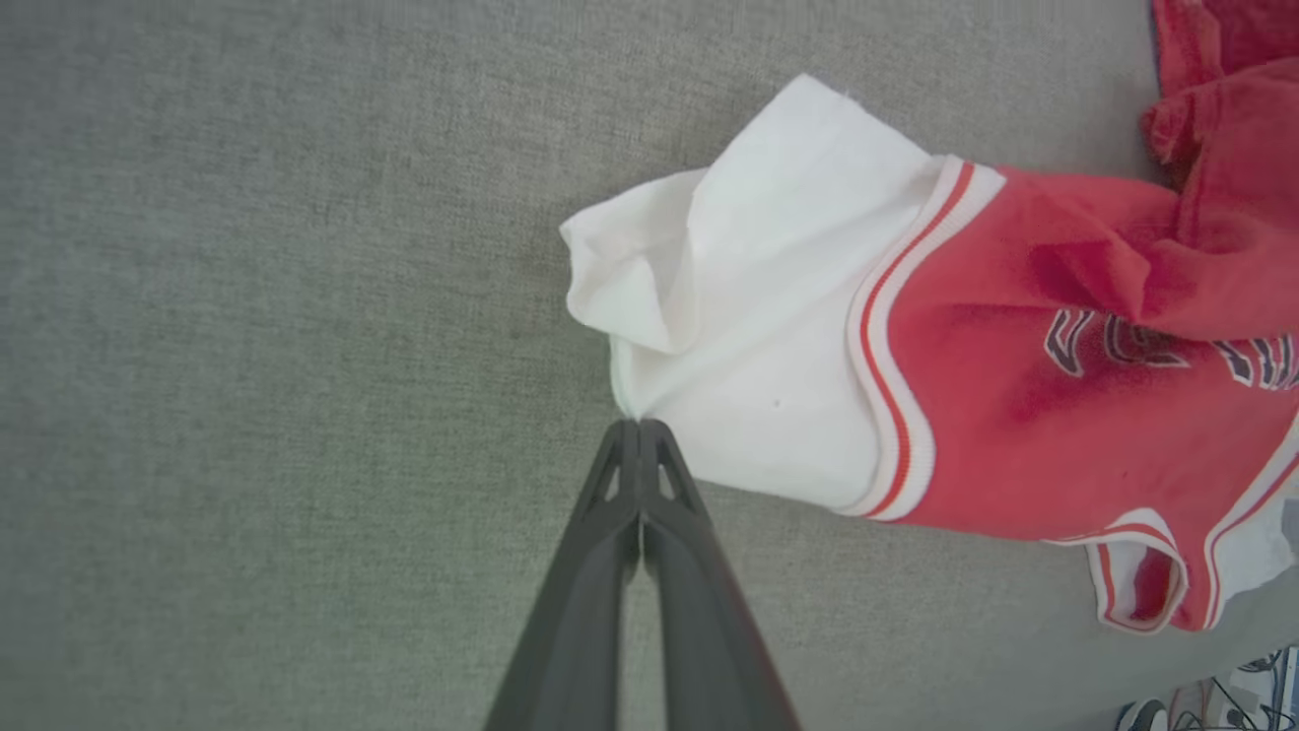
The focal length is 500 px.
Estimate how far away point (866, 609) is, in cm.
16.9
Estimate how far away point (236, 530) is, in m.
0.112
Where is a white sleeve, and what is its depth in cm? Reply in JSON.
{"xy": [731, 335], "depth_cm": 12.6}
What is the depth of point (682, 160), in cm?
13.8
